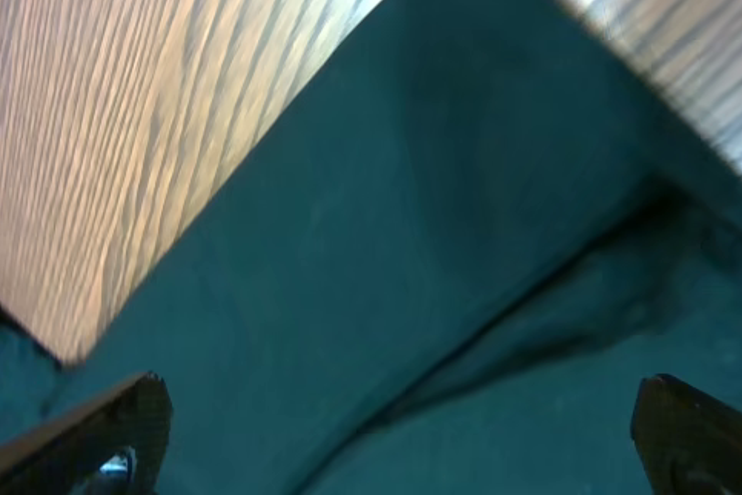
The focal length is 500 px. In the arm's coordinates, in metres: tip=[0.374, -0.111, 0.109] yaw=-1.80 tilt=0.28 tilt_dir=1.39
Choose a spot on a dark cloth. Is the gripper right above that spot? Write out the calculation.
Dark cloth: at (478, 248)
Spot straight below the gripper: (486, 184)
Offset right in the image ≈ 0.000 m
Offset up in the image ≈ -0.029 m
Image right, in the arm's axes = (cos(yaw), sin(yaw)) = (cos(-1.80), sin(-1.80)) = (-0.227, -0.974)
Image up, in the arm's axes = (-sin(yaw), cos(yaw)) = (0.974, -0.227)
Move = offset right * image right + offset up * image up = 0.000 * (-0.227, -0.974) + (-0.029) * (0.974, -0.227) = (-0.028, 0.007) m
Target = tip + move = (0.374, -0.111) + (-0.028, 0.007) = (0.346, -0.104) m
Distance to move = sqrt((-0.028)^2 + 0.007^2) = 0.029 m
Lined up (within 0.02 m)? 0.029 >= 0.02, so no
